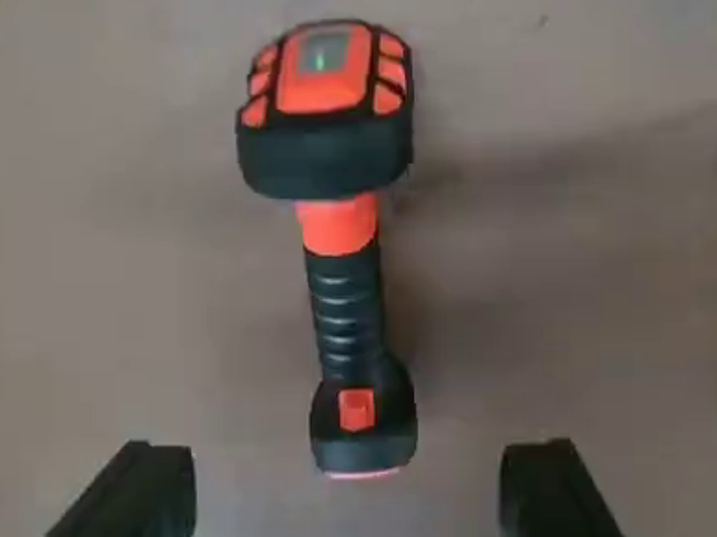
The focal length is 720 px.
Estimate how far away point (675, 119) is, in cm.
34.7
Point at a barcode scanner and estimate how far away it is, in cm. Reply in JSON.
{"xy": [346, 268], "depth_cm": 28.7}
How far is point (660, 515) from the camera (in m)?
0.392
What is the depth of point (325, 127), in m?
0.259
